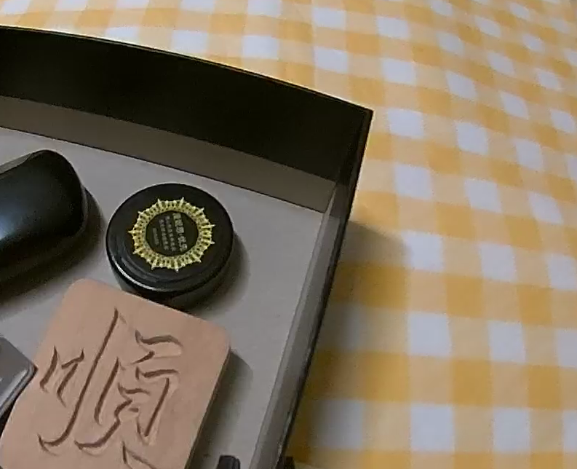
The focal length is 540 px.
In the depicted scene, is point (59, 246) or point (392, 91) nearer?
point (59, 246)

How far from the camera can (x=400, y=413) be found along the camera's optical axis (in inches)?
7.81

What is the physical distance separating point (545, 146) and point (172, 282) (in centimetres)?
23.0

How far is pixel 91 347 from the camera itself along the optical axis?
17.2 cm

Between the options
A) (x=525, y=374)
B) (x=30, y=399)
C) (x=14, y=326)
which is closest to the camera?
(x=30, y=399)

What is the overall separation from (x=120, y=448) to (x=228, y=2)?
255 millimetres

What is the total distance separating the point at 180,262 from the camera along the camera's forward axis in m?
0.194

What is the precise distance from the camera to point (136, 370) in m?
0.171

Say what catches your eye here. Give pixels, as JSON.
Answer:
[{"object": "black box", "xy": [325, 237]}]

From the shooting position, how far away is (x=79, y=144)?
0.767 feet

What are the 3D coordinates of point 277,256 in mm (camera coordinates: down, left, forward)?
(9, 4, 222)

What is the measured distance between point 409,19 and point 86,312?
264mm

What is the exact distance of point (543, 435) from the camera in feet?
0.667

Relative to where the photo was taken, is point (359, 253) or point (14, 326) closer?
point (14, 326)

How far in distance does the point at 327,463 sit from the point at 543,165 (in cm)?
20.7

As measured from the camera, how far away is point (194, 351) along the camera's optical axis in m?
0.177

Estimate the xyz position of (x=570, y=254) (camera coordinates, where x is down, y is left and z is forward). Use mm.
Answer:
(5, -146, 254)

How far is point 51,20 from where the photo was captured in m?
0.282
